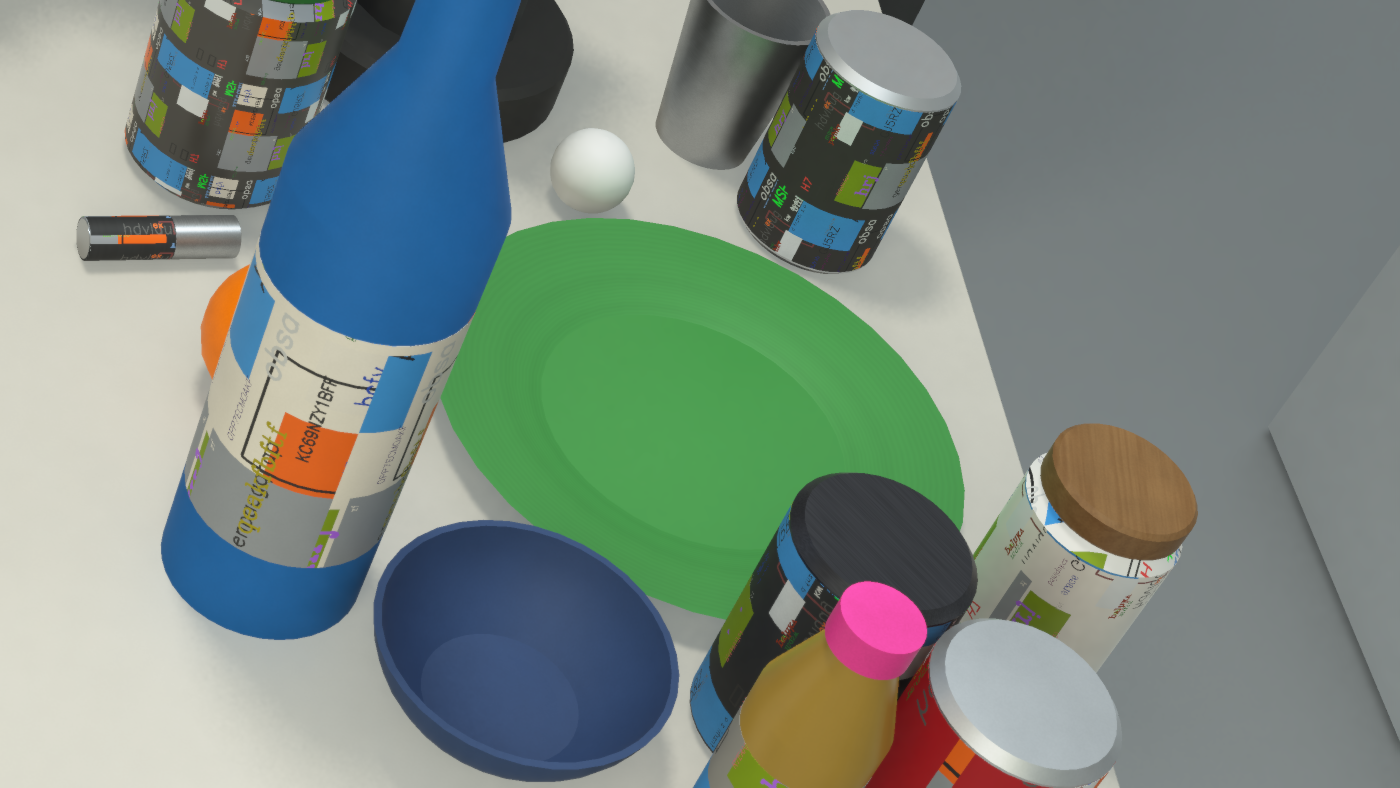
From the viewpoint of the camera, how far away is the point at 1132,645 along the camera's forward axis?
2403 millimetres

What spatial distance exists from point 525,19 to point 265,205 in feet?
0.613

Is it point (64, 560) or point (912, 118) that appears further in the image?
point (912, 118)

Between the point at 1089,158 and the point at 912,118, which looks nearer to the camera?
the point at 912,118

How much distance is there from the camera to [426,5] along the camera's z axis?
72.0cm

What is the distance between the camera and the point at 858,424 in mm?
1069

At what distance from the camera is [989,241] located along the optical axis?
2.848 metres

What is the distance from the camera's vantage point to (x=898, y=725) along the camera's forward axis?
32.87 inches

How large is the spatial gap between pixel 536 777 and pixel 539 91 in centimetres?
40.7

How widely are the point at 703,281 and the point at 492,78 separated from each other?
14.46 inches

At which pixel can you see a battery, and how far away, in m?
(158, 237), 0.975 m

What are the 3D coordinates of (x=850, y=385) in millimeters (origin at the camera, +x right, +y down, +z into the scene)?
(69, -4, 1083)

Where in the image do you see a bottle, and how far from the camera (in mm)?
(824,700), 761 mm

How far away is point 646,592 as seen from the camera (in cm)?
92.9

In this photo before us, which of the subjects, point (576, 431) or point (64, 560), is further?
point (576, 431)

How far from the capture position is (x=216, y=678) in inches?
33.15

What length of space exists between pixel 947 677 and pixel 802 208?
14.37 inches

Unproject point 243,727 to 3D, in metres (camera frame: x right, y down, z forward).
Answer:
(-0.160, 0.117, 0.831)

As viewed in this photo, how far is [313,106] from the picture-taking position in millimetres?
1008
